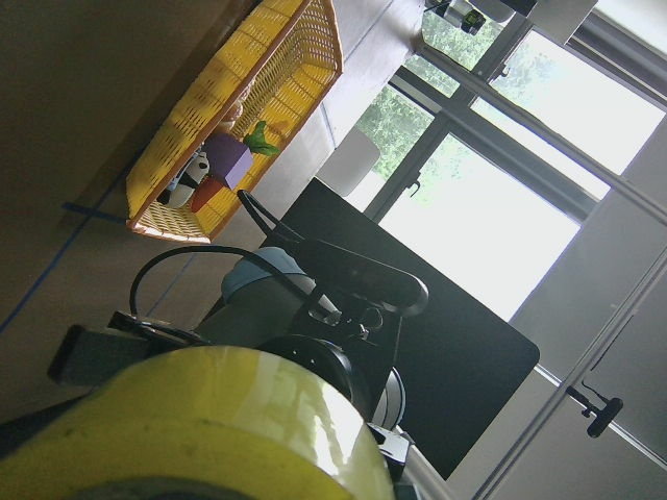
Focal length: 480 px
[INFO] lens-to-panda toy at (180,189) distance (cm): 66
